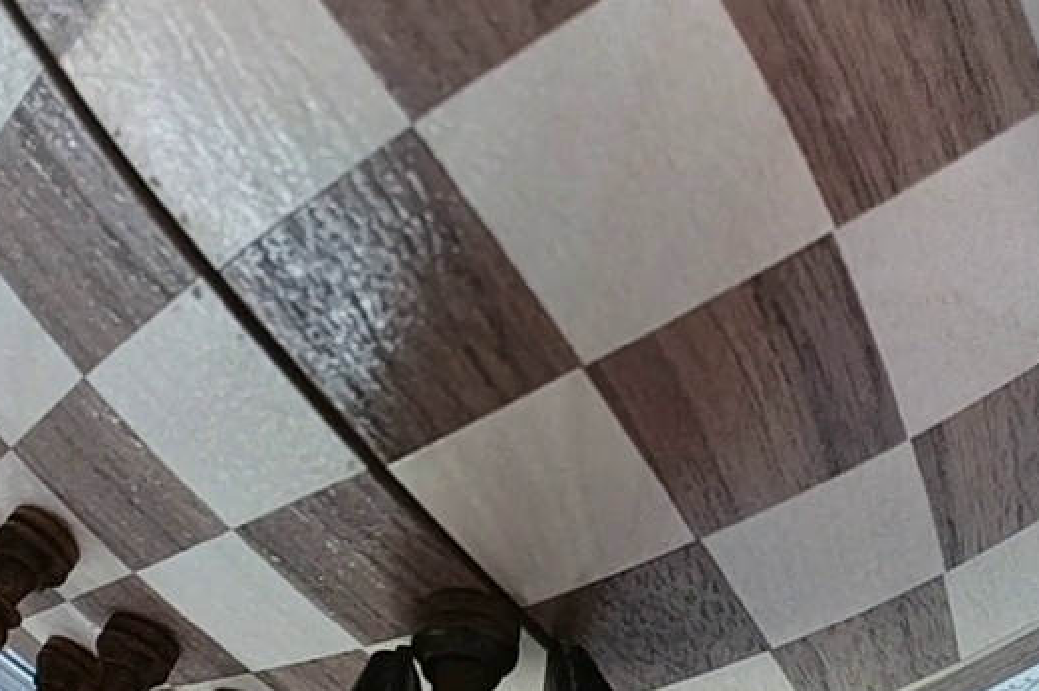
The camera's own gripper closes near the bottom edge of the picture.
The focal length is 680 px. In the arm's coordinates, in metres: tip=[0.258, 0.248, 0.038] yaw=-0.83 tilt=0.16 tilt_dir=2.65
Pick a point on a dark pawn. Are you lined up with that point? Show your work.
Dark pawn: pixel (461, 680)
Spot straight below the gripper: (477, 675)
Gap right in the picture ~ -0.002 m
Gap up in the picture ~ 0.008 m
Picture right, in the arm's axes = (cos(yaw), sin(yaw)) = (cos(-0.83), sin(-0.83)) = (0.675, -0.738)
Picture up, in the arm's axes = (-sin(yaw), cos(yaw)) = (0.738, 0.675)
Move = gap right * picture right + gap up * picture up = -0.002 * (0.675, -0.738) + 0.008 * (0.738, 0.675) = (0.005, 0.007) m
Goal = tip + move = (0.258, 0.248) + (0.005, 0.007) = (0.263, 0.255) m
Distance to move = sqrt(0.005**2 + 0.007**2) = 0.009 m
Lined up (within 0.02 m)? 0.009 < 0.02, so yes
